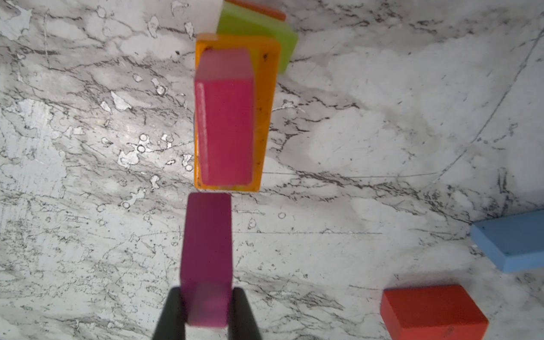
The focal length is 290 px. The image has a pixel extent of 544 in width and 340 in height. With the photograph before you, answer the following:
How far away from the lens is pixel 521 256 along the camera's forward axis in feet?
0.717

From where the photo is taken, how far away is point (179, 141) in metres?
0.171

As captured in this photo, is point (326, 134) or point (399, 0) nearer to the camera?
point (399, 0)

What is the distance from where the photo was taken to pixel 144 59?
0.141 meters

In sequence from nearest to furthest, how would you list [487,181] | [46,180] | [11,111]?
[11,111]
[46,180]
[487,181]

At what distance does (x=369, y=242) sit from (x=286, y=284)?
7.4 cm

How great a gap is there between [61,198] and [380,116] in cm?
21.6

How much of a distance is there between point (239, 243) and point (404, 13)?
17.0cm

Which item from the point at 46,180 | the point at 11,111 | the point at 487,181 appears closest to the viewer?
the point at 11,111

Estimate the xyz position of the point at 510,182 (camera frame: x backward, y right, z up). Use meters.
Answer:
(-0.225, 0.148, -0.005)

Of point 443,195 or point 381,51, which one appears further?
point 443,195

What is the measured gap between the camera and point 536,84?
0.187 meters

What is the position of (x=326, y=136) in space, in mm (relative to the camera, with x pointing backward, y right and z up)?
(-185, 31, 20)

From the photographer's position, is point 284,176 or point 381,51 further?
point 284,176

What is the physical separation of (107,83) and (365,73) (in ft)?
0.471

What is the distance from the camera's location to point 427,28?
0.523 ft

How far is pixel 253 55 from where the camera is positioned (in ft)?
0.305

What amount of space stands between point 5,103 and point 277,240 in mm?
201

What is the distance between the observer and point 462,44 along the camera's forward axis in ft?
0.548

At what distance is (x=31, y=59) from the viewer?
0.130m

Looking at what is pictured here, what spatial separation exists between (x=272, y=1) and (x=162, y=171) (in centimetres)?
11.5

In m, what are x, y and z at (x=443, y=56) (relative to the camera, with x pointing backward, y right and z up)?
(-0.169, 0.087, 0.057)

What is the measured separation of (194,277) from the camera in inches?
3.14
